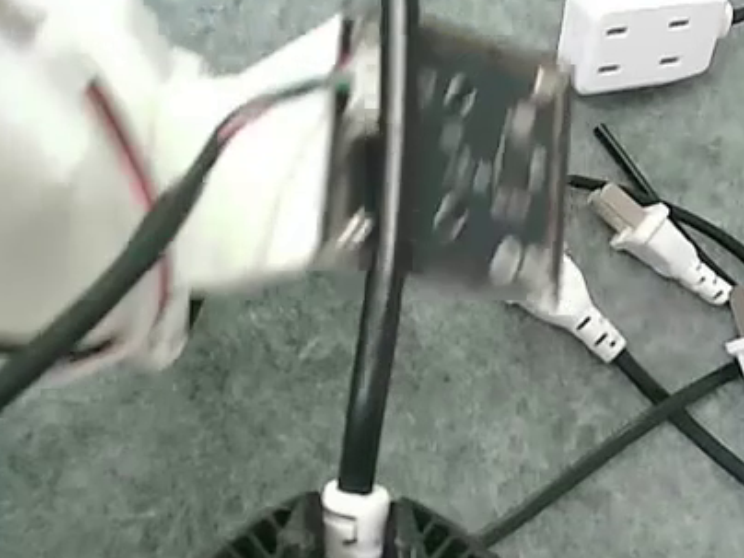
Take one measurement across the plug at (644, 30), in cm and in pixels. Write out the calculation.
Real size ≈ 5.1 cm
Edge pixels: (560, 39), (731, 22)
Apparent size = √((731 - 560)² + (39 - 22)²) = 172 px
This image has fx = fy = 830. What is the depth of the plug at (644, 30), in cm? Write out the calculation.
Distance = focal length × real size / apparent size = 830 × 5.1 / 172 = 24.6 cm
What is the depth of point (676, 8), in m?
0.242
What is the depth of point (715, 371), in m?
0.251
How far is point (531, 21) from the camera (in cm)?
27.0
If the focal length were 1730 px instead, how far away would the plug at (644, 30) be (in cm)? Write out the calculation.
Distance = focal length × real size / apparent size = 1730 × 5.1 / 172 = 51.3 cm
